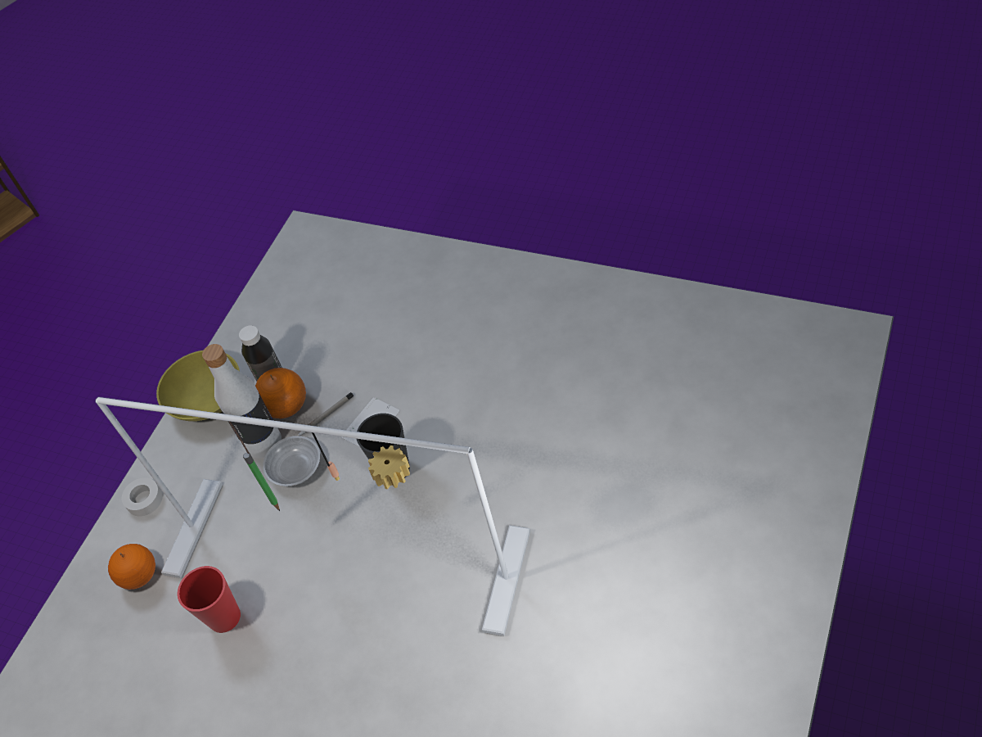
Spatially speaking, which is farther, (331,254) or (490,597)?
(331,254)

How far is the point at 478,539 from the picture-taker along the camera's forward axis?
1.547 metres

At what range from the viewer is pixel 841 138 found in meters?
2.995

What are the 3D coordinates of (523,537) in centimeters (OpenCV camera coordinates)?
(4.5, 23.8, 152.5)

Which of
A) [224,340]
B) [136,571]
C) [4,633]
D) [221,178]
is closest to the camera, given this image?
[136,571]

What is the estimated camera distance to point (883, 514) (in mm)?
2304

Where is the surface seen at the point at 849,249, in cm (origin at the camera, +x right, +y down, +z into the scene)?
(90.9, -30.2, 275.4)

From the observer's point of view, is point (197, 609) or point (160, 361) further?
point (160, 361)

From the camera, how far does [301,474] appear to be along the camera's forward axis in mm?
1652

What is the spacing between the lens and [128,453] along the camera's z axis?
2690 millimetres

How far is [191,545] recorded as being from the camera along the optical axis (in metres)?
1.596

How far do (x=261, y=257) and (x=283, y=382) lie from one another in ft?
4.713

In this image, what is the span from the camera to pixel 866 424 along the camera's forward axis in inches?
61.80

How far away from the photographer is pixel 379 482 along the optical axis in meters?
1.269

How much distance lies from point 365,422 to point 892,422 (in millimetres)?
1383

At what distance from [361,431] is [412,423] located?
12.9 centimetres

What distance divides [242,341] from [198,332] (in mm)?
1286
